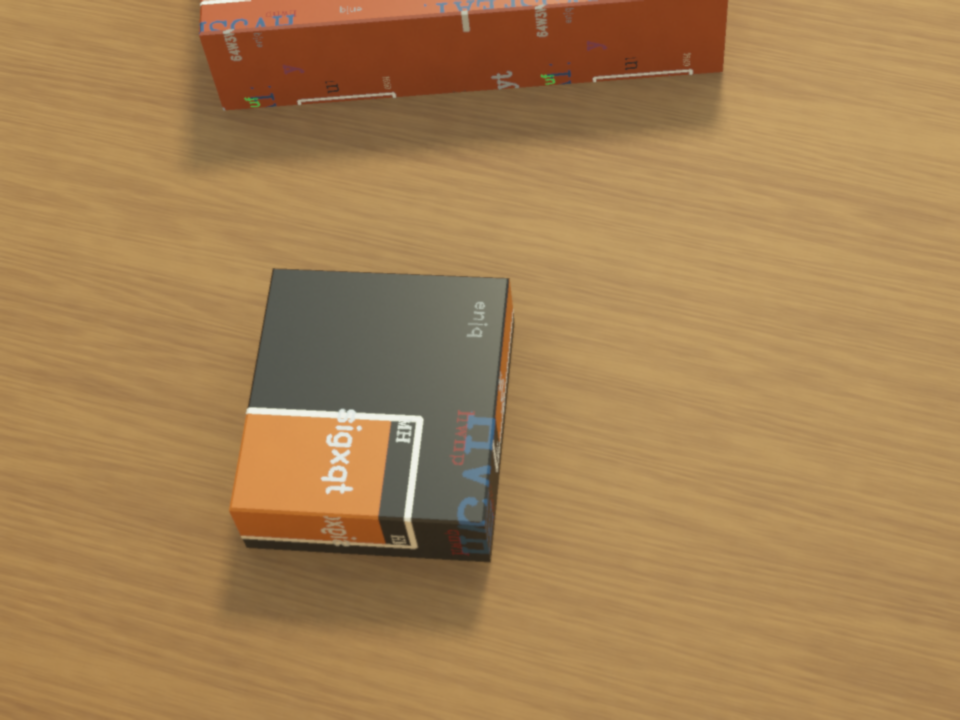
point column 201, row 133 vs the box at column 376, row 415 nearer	the box at column 376, row 415
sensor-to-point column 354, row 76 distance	58.3 cm
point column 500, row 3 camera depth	55.8 cm
